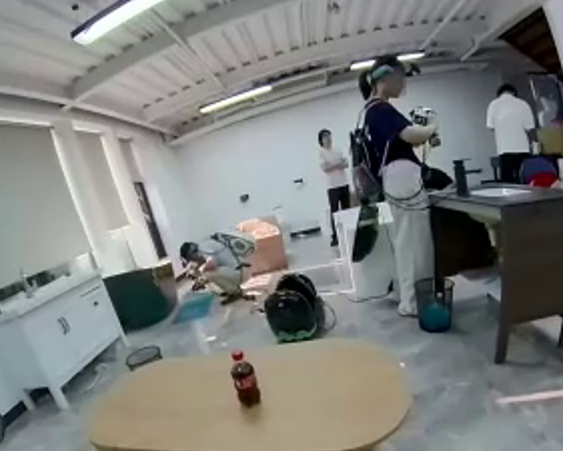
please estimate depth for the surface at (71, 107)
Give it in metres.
3.25 m.
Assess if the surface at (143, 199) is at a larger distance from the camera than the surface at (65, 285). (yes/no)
Yes.
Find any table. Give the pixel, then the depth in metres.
(255, 405), 0.70 m
